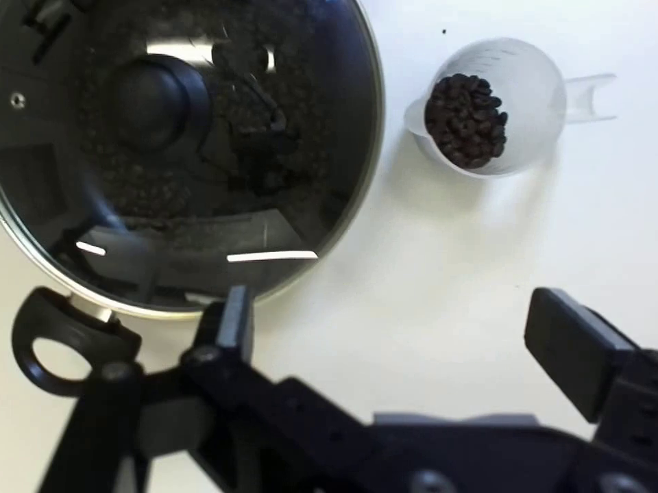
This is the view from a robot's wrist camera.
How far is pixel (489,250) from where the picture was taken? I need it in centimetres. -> 41.3 centimetres
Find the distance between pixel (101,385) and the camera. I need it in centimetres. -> 9.9 centimetres
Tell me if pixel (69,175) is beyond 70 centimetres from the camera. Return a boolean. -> false
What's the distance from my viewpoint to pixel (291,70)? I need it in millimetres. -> 394 millimetres
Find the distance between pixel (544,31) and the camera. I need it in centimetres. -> 38.5 centimetres
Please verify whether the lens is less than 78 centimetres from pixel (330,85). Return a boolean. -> true
